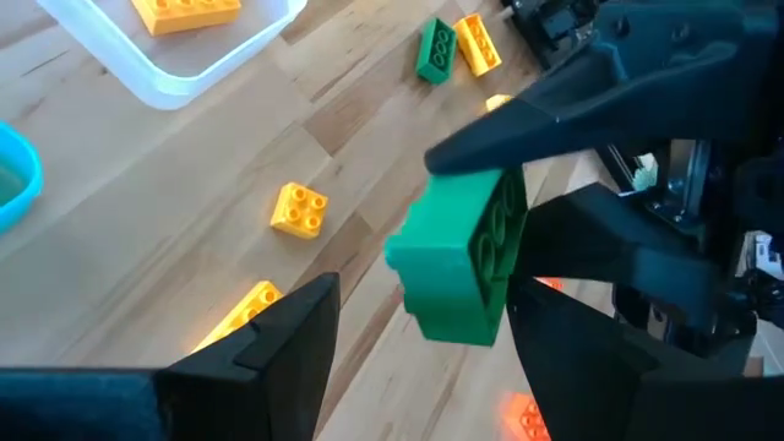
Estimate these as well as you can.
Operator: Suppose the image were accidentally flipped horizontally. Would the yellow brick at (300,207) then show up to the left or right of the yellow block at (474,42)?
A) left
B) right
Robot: B
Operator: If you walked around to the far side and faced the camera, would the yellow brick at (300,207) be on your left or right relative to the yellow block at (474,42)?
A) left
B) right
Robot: B
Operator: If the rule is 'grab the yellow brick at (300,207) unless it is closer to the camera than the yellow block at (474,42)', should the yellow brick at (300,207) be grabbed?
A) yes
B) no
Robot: B
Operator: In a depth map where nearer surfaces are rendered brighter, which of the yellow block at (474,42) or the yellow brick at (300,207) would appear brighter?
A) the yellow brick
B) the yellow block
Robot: A
